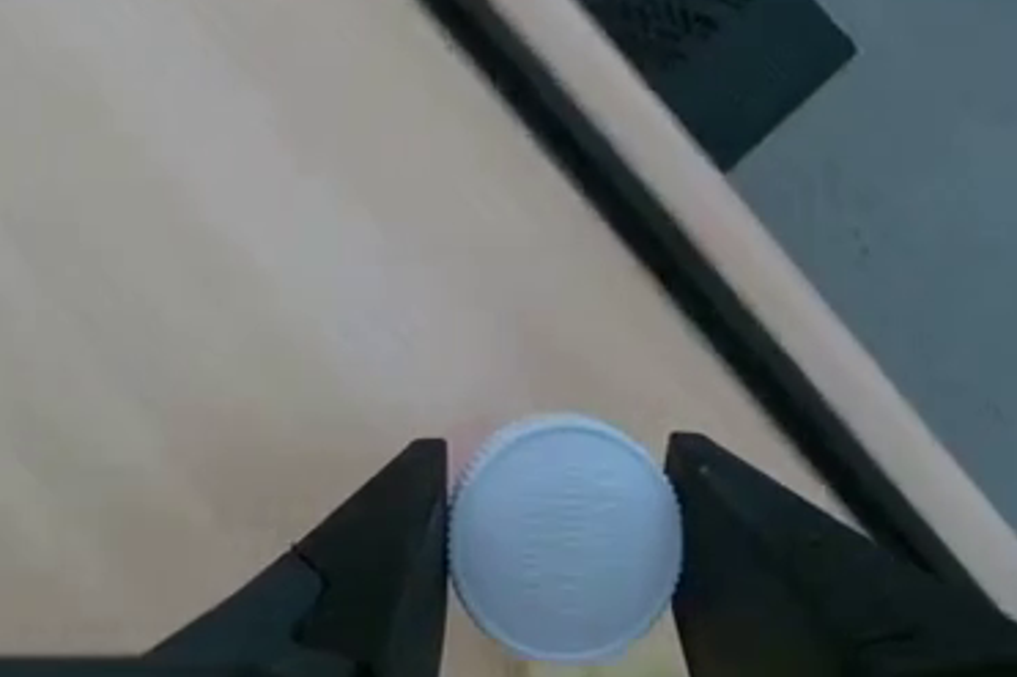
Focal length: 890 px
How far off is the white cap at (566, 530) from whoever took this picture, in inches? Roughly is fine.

4

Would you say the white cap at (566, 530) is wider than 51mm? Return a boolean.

False

